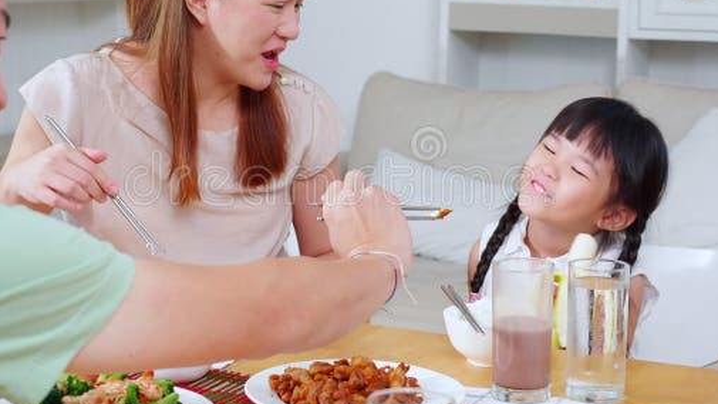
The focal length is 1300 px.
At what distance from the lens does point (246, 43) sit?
2.11m

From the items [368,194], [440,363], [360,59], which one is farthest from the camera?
[360,59]

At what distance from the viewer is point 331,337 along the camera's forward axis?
1183mm

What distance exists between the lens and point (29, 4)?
4.06 m

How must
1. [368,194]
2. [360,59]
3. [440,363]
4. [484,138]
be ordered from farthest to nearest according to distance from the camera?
1. [360,59]
2. [484,138]
3. [440,363]
4. [368,194]

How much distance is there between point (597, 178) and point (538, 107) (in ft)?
4.82

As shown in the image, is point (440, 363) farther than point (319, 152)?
No

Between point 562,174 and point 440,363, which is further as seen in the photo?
point 562,174

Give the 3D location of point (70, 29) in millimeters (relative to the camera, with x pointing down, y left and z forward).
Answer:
(-577, 965, 4315)

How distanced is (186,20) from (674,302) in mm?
933

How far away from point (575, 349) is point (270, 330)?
1.94 ft

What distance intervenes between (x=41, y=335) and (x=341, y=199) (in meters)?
0.54

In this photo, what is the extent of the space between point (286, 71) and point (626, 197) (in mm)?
651

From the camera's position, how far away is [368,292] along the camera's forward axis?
124 cm

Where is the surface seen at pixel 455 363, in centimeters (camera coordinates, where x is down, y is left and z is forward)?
(21, -13, 172)

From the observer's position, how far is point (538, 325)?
1540 mm

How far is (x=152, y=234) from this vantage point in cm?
215

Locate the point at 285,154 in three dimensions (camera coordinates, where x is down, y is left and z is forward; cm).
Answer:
(-8, 13, 225)

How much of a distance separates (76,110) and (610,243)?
95 centimetres

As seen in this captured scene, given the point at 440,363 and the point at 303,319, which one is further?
the point at 440,363

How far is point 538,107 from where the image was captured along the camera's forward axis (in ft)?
12.2

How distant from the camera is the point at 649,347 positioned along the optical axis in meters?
2.17

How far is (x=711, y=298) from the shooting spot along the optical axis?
212 centimetres
